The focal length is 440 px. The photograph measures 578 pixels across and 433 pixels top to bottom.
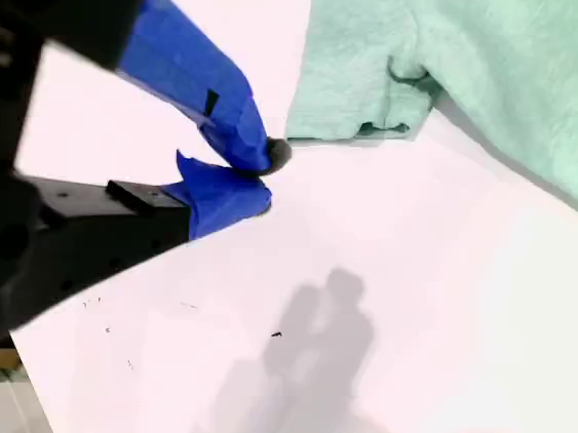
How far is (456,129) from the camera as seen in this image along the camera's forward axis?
0.18 metres

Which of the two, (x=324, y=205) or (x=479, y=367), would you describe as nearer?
(x=479, y=367)

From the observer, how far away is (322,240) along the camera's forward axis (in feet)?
0.67

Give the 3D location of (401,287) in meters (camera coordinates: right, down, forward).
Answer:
(0.045, 0.031, 0.176)

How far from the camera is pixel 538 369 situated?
14.2 cm

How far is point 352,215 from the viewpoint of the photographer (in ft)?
0.66

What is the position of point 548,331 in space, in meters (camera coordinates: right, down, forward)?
(0.084, 0.041, 0.144)

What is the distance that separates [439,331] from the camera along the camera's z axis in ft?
0.53

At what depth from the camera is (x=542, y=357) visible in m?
0.14

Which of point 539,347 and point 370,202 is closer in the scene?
point 539,347

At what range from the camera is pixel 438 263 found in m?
0.17

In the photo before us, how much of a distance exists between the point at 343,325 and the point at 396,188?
0.226 ft

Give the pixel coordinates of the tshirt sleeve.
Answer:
[361, 83]

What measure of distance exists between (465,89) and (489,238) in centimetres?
6.4

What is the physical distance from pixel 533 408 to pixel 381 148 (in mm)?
123

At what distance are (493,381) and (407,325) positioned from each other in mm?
34

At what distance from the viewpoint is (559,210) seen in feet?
0.50
